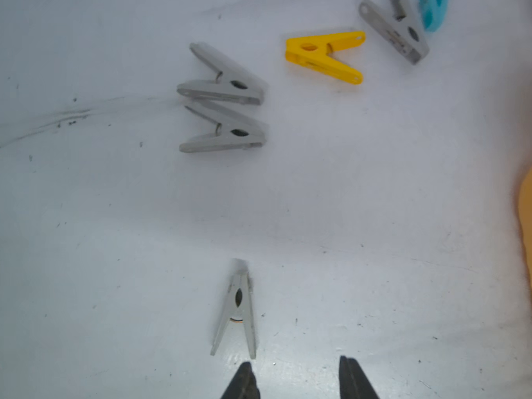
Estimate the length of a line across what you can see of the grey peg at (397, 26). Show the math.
Actual span ≈ 2.9 cm
Edges: (381, 36), (418, 15)
Span in pixels = √((418 - 381)² + (36 - 15)²) = 43 px
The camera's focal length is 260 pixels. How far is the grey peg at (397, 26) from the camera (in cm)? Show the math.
Depth = focal length · actual span / span in pixels = 260 · 2.9 / 43 = 17.5 cm
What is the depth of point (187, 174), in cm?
18.2
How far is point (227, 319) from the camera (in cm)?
18.2
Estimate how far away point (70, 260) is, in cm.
17.7
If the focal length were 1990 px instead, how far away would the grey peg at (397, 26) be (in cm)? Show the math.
Depth = focal length · actual span / span in pixels = 1990 · 2.9 / 43 = 134.2 cm
